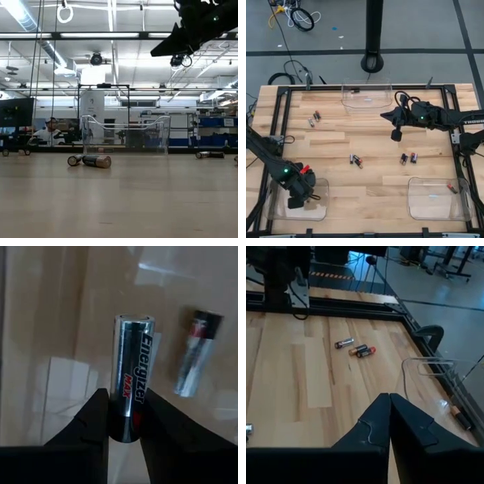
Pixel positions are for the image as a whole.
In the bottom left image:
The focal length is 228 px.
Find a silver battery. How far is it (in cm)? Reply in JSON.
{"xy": [134, 368], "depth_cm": 7.9}
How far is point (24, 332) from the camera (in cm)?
12.4
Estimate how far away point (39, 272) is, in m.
0.11
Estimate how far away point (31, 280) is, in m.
0.12
